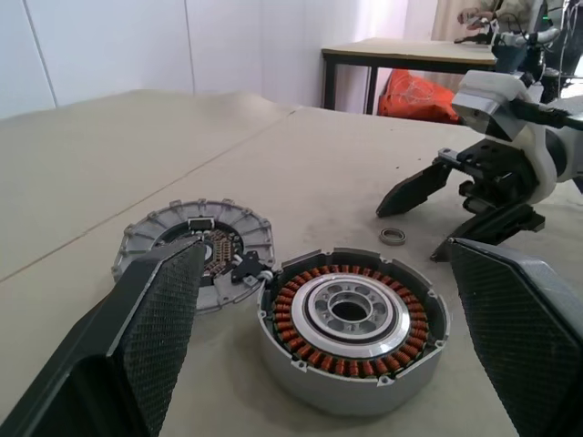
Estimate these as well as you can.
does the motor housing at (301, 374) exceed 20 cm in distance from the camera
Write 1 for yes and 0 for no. 0
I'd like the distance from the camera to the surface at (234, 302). 16.6 cm
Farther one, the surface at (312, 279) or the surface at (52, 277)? the surface at (52, 277)
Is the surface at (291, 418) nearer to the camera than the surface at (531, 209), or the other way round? the surface at (291, 418)
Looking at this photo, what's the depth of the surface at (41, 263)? 23.2 cm
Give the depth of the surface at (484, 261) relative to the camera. 8.3 cm
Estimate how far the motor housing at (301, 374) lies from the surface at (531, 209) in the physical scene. 20.0 cm
